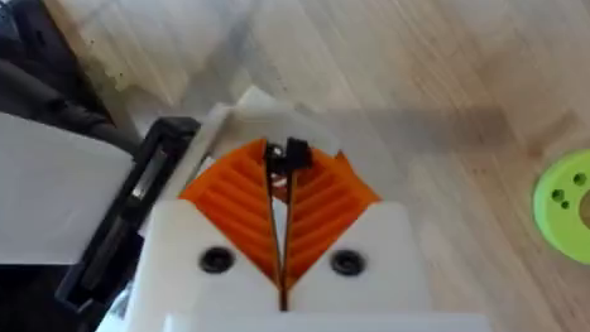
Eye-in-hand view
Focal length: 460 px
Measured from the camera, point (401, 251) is 14.3 cm away.
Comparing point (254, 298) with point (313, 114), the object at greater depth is point (313, 114).
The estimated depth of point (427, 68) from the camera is 38.1 cm.
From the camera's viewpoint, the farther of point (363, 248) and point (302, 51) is point (302, 51).
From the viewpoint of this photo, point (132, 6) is 39.8 cm away.
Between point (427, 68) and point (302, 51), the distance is 10.3 cm.
